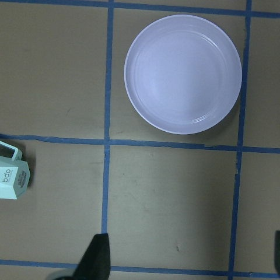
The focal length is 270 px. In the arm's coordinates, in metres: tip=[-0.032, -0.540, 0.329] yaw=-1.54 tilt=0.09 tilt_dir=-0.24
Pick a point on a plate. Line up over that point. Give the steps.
Plate: at (183, 73)
Going straight down, the gripper lands at: (173, 166)
Error right in the picture ≈ 0.019 m
Error up in the picture ≈ 0.166 m
Picture right, in the arm's axes = (cos(yaw), sin(yaw)) = (cos(-1.54), sin(-1.54)) = (0.031, -1.000)
Picture up, in the arm's axes = (-sin(yaw), cos(yaw)) = (1.000, 0.031)
Move = error right * picture right + error up * picture up = 0.019 * (0.031, -1.000) + 0.166 * (1.000, 0.031) = (0.167, -0.014) m
Target = tip + move = (-0.032, -0.540) + (0.167, -0.014) = (0.135, -0.554) m
Length of the move = sqrt(0.167^2 + (-0.014)^2) = 0.168 m
Lined up to begin with (within 0.02 m)? 0.168 >= 0.02, so no
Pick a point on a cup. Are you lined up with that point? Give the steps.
Cup: at (3, 183)
Going straight down, the gripper lands at: (173, 166)
Error right in the picture ≈ -0.274 m
Error up in the picture ≈ -0.012 m
Picture right, in the arm's axes = (cos(yaw), sin(yaw)) = (cos(-1.54), sin(-1.54)) = (0.031, -1.000)
Picture up, in the arm's axes = (-sin(yaw), cos(yaw)) = (1.000, 0.031)
Move = error right * picture right + error up * picture up = -0.274 * (0.031, -1.000) + (-0.012) * (1.000, 0.031) = (-0.020, 0.274) m
Target = tip + move = (-0.032, -0.540) + (-0.020, 0.274) = (-0.052, -0.266) m
Length of the move = sqrt((-0.020)^2 + 0.274^2) = 0.275 m
Lined up (within 0.02 m)? 0.275 >= 0.02, so no
